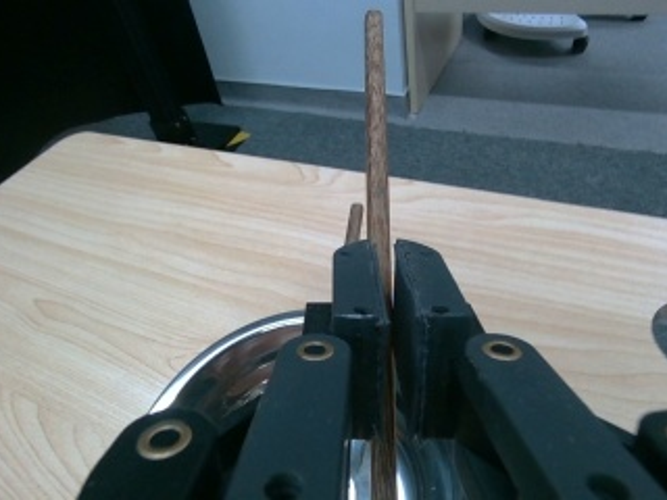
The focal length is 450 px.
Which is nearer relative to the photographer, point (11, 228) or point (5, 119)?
point (11, 228)

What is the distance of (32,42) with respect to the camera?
1.166m

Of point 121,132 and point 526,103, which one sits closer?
point 526,103

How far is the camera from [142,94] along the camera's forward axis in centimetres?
137.2

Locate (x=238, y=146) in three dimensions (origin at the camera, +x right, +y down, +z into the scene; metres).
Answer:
(-0.318, -0.347, 1.529)

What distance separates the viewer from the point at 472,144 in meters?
1.328

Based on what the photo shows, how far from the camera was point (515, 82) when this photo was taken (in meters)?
1.521

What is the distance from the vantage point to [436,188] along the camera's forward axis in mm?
325

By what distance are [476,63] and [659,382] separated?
1.669m

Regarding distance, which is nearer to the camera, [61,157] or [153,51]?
[61,157]

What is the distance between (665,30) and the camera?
1.596 meters

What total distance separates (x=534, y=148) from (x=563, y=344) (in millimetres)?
1182

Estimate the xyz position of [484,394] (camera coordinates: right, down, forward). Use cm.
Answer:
(2.1, 2.0, 6.2)

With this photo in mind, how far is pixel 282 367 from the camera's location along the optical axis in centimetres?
6.6

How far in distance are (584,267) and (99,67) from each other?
4.738 ft

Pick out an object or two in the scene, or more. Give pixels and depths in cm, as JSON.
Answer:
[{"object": "upright chopstick", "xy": [376, 126], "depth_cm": 13.0}]

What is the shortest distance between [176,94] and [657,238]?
4.654 ft

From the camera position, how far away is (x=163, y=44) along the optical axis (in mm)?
1301
